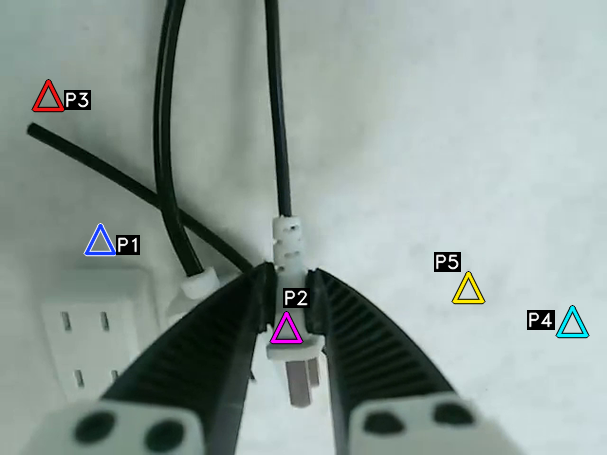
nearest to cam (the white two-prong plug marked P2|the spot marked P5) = white two-prong plug marked P2
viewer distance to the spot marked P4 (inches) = 6.4
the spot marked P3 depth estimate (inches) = 5.0
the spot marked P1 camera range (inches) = 5.7
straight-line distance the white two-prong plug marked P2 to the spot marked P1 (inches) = 2.8
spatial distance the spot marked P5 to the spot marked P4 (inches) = 1.8
